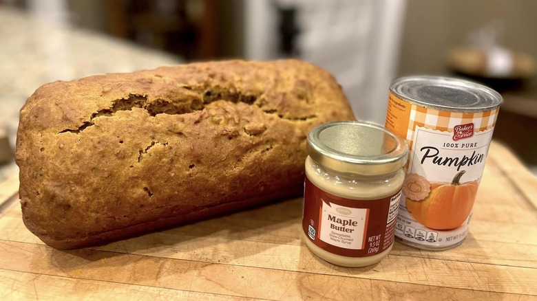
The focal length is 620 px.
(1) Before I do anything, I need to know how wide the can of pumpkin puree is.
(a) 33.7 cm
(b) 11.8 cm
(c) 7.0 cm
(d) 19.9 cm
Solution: (c)
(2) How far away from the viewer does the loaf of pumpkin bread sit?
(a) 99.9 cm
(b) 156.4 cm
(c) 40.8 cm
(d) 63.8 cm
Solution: (c)
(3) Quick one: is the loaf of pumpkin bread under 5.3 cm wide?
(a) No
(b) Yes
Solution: (a)
